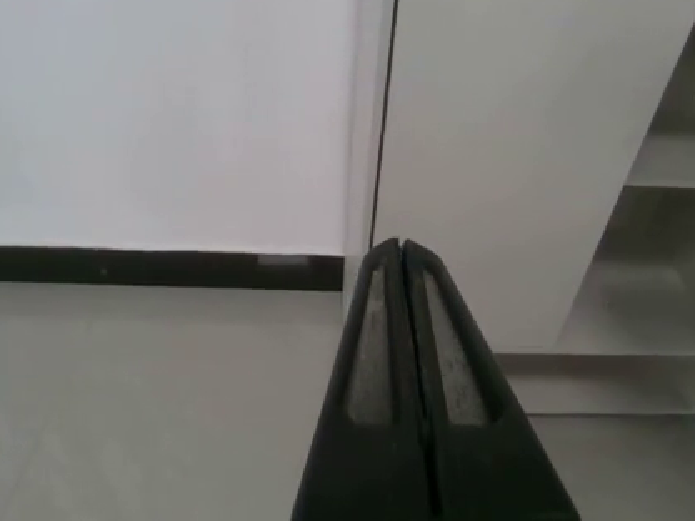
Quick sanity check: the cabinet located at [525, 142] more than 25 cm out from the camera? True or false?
true
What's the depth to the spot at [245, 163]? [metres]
around 0.593 m
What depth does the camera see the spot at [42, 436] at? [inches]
around 20.9 in
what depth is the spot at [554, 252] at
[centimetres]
around 43.7 cm
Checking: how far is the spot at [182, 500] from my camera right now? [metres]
around 0.492 m
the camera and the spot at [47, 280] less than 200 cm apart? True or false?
true
